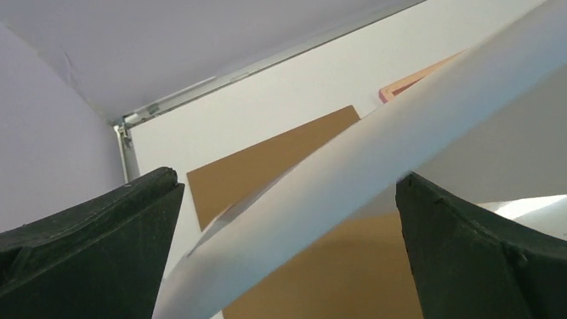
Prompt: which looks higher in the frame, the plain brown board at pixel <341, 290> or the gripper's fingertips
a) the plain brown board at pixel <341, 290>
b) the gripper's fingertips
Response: b

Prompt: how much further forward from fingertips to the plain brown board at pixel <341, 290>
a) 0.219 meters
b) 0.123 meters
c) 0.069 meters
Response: c

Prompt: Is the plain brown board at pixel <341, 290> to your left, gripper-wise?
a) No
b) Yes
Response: a

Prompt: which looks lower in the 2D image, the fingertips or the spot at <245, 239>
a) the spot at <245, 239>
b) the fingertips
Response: a

